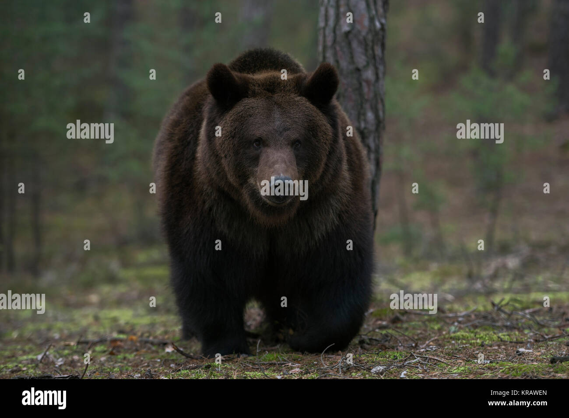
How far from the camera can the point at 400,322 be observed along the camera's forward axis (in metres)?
6.57

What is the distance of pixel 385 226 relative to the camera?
18.8 meters

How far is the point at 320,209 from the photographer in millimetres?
5250

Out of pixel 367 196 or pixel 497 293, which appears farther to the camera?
pixel 497 293

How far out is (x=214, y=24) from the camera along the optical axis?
16.8 m

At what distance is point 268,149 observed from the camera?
4816mm

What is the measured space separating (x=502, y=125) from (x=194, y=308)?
10439 mm

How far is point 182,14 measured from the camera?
23.4 meters

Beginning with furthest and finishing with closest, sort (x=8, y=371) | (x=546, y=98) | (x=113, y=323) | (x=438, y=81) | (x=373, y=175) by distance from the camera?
(x=438, y=81) → (x=546, y=98) → (x=113, y=323) → (x=373, y=175) → (x=8, y=371)

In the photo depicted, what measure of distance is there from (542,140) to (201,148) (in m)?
11.1

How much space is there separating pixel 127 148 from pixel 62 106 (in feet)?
7.41

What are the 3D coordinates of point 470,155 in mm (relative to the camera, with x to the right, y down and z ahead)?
(6702, -1945, 19516)

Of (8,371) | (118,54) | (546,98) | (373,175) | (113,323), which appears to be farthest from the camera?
(118,54)

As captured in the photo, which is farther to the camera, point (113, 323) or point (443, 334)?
point (113, 323)

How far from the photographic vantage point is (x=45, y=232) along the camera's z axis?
20.5m

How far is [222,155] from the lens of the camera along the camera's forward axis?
16.6 feet

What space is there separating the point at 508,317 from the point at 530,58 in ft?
90.1

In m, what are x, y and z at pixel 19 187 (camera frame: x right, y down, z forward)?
(-6.45, -0.53, 13.21)

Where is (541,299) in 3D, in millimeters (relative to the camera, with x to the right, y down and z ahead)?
(3440, 1209, 7254)

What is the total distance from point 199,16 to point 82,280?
1150 centimetres

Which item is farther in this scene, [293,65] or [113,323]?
[113,323]

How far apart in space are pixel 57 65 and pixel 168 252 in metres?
21.4

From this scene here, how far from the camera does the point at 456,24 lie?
30.8m
